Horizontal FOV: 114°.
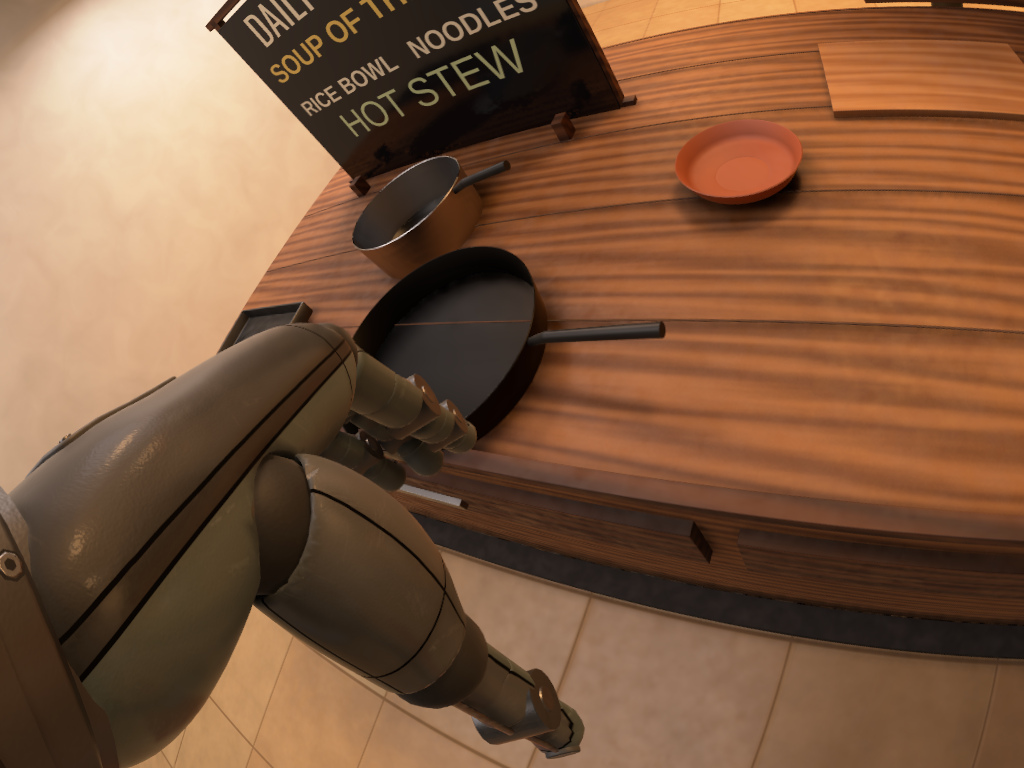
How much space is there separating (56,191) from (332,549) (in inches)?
157.36

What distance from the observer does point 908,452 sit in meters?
0.473

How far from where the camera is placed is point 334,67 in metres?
1.268

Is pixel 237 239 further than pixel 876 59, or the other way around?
pixel 237 239

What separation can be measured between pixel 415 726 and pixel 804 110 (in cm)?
203.2

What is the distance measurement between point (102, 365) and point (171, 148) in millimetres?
1677

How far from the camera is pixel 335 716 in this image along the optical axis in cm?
158.6

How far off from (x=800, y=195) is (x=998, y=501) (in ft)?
1.896

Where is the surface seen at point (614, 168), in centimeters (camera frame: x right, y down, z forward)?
(21.9, -46.0, 101.8)

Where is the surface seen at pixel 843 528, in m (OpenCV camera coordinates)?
(0.356, 0.155, 0.458)

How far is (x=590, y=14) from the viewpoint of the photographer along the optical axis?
4.034 m

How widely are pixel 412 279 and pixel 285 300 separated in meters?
0.680

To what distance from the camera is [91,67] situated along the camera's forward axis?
2299mm

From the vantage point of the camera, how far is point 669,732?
43.23 inches

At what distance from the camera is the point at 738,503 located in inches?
20.94

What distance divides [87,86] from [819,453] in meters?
4.406

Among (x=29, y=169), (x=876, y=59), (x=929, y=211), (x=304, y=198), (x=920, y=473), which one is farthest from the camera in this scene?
(x=304, y=198)

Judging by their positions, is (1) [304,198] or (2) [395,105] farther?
(1) [304,198]

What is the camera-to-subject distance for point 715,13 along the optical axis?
2.972 metres

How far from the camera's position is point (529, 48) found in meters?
1.064

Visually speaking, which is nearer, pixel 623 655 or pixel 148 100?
pixel 623 655

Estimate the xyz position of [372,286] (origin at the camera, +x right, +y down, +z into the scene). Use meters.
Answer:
(-0.352, -0.246, 1.250)

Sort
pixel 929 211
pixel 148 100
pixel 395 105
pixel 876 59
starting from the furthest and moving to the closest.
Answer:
1. pixel 148 100
2. pixel 395 105
3. pixel 876 59
4. pixel 929 211
